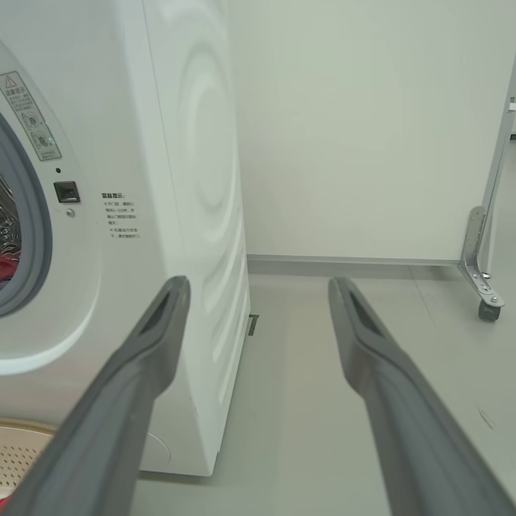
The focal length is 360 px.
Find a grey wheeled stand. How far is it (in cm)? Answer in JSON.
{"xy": [492, 303], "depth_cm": 82.3}
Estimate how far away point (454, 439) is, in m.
0.06
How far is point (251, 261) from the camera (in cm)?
115.7
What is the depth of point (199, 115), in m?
0.46
